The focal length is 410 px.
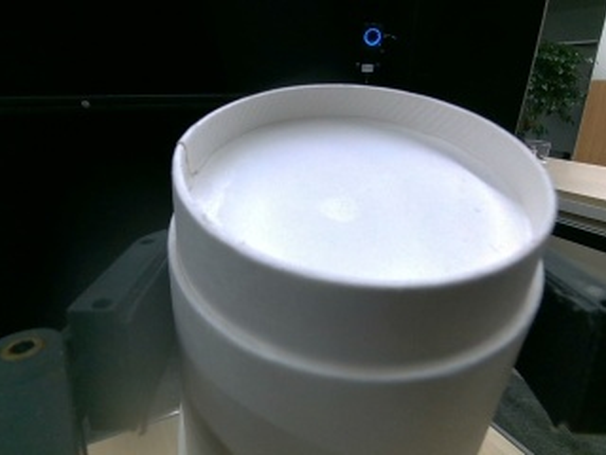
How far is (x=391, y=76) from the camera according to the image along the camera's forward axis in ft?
4.282

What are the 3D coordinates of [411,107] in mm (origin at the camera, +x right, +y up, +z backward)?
(25, 27, -94)

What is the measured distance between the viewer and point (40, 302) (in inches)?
44.81

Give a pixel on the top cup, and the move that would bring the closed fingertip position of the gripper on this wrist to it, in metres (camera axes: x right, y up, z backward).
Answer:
(358, 218), offset (0.003, 0.008, 0.039)

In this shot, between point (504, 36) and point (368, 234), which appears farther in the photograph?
point (504, 36)

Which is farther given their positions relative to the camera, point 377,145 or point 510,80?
point 510,80

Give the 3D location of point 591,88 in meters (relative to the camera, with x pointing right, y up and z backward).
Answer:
(2.548, 1.231, -3.657)

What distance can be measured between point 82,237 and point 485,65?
1.190 metres

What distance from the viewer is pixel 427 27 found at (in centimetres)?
117.7

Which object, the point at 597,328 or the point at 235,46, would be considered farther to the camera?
the point at 235,46

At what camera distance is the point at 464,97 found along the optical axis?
1142mm

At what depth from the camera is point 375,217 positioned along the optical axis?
0.074m

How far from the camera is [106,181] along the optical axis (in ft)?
3.620

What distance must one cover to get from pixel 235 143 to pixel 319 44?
1.317 metres

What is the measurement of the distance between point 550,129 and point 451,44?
349.6 centimetres

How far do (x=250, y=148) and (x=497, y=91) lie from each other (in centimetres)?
119.0

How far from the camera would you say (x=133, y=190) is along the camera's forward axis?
1143 mm

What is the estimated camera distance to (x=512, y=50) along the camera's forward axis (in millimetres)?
1059
